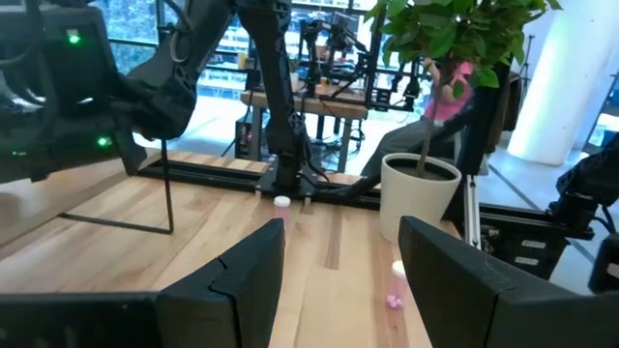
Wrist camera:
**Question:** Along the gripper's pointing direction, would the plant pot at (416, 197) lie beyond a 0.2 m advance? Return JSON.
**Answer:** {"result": true}

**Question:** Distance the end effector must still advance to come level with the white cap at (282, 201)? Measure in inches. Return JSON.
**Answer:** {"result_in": 15.7}

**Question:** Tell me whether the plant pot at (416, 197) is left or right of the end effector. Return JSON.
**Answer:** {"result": "right"}

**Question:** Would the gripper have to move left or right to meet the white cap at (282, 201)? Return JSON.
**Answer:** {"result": "left"}

